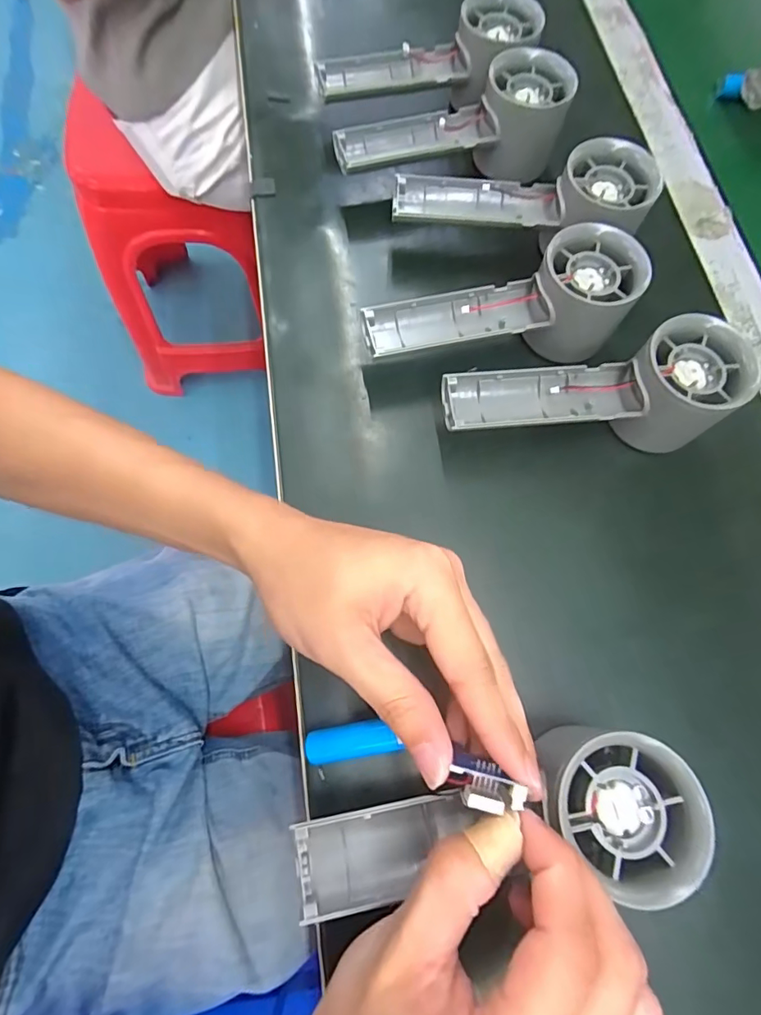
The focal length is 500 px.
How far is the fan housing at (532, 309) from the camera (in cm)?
29.4
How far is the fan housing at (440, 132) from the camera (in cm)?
34.4
